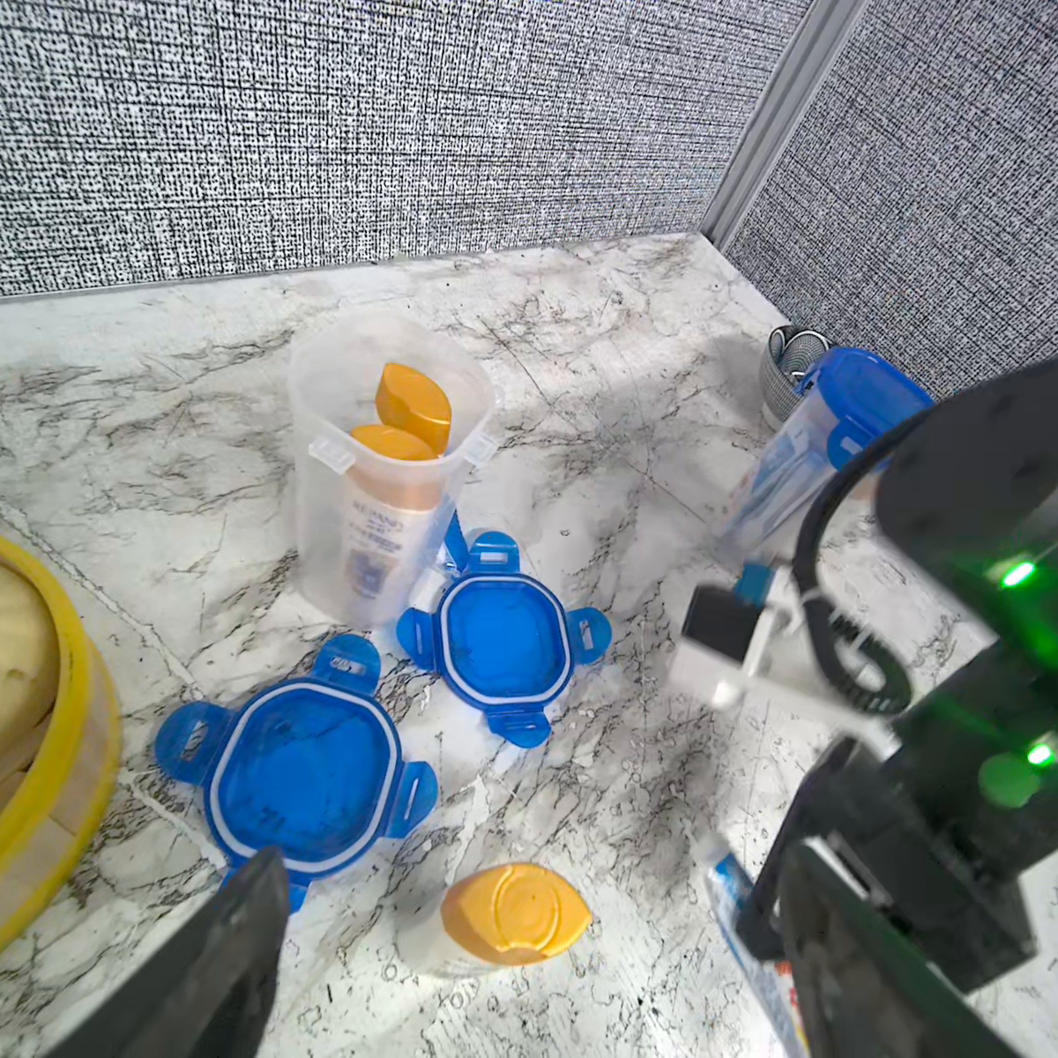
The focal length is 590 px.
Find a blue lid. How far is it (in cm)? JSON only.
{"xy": [300, 769], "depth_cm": 27.2}
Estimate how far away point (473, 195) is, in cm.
54.6
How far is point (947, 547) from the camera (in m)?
0.153
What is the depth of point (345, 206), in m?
0.482
